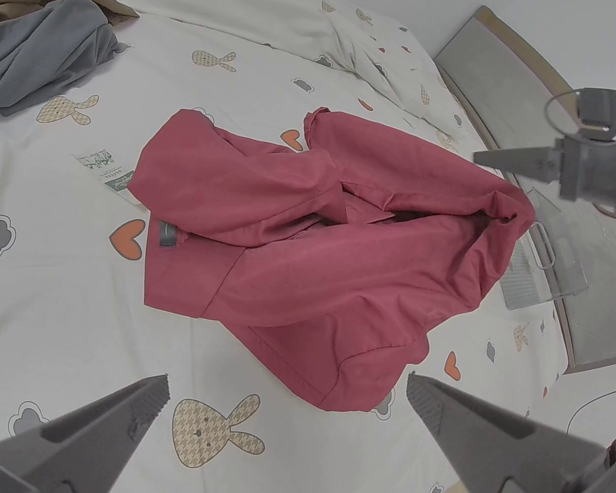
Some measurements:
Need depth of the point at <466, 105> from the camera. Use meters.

0.976 m.

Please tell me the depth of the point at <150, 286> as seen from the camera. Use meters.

0.192 m.

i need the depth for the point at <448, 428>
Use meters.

0.065 m.

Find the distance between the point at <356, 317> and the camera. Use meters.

0.221 m.

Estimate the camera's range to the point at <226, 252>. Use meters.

0.225 m.

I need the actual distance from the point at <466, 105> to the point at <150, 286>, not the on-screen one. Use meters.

1.339 m.

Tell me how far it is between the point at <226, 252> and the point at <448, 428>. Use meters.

0.206 m.

